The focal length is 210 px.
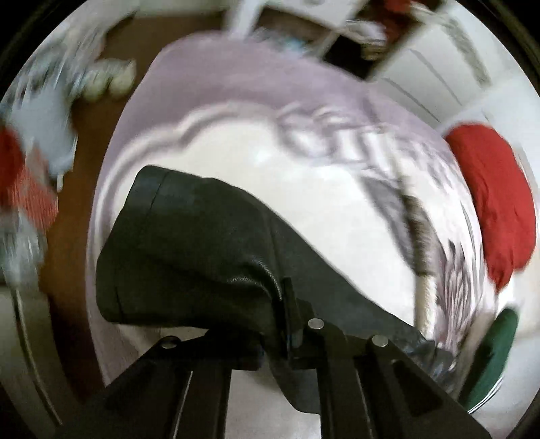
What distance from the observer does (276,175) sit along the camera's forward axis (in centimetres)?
22.1

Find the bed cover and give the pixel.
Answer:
(257,158)

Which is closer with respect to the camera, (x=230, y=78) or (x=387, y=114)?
(x=230, y=78)

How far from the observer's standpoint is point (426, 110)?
3.163 feet

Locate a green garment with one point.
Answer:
(493, 352)

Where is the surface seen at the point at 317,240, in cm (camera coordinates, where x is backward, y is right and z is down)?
(-21.5, 5.0, 1.2)

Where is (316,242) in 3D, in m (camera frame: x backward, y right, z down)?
(-0.214, 0.049, 0.014)

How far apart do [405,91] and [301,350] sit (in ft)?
5.03

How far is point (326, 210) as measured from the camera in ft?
0.75

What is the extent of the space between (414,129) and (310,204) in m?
0.52

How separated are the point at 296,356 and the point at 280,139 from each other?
23.1cm

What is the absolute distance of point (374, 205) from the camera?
10.32 inches

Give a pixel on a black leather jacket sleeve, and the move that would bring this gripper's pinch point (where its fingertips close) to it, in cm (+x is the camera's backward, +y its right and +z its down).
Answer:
(203, 257), offset (1.8, -3.8, -1.9)

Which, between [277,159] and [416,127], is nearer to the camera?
[277,159]

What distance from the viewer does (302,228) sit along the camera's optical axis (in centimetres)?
21.3

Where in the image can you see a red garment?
(495, 209)

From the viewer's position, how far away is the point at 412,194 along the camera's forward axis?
316 millimetres

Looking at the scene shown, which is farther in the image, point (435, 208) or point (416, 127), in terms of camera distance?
point (416, 127)

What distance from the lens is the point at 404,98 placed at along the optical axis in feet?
3.09

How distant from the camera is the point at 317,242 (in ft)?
0.70

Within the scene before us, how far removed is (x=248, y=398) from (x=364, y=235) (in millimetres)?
225
